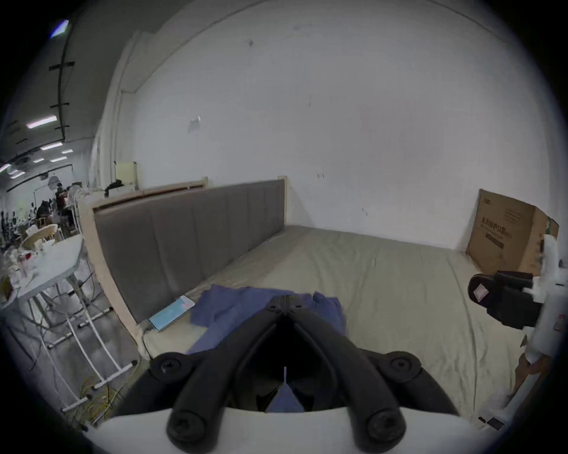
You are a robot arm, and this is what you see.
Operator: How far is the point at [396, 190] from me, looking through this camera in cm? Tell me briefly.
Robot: The distance from the camera to the point at [396, 190] is 93.7 cm.
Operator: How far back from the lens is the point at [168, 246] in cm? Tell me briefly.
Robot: The range from the camera to the point at [168, 246] is 44.0 cm.
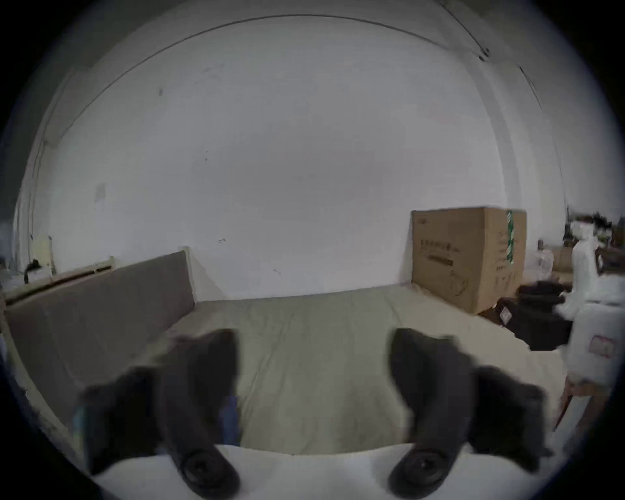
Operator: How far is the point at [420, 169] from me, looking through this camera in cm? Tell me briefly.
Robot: The distance from the camera to the point at [420, 169] is 109.7 cm.
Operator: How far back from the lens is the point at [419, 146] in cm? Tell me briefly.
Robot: The range from the camera to the point at [419, 146] is 106.7 cm.
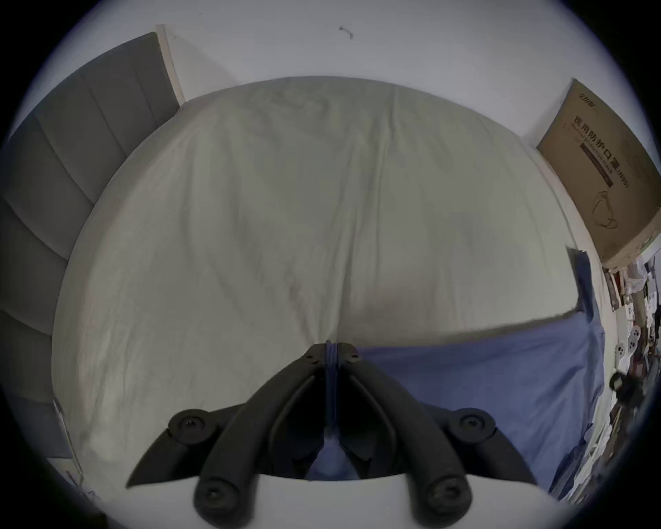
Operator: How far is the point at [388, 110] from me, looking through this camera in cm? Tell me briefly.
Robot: The distance from the camera to the point at [388, 110] is 29.0 cm.
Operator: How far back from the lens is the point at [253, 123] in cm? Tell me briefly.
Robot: The range from the camera to the point at [253, 123] is 25.6 cm.
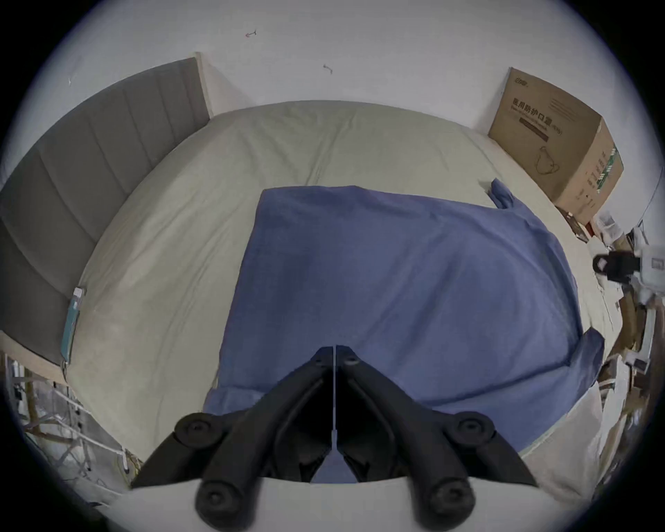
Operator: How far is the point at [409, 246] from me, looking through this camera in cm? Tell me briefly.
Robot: The distance from the camera to the point at [409, 246] is 24.3 cm.
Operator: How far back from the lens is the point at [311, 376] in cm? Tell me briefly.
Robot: The range from the camera to the point at [311, 376] is 7.8 cm.
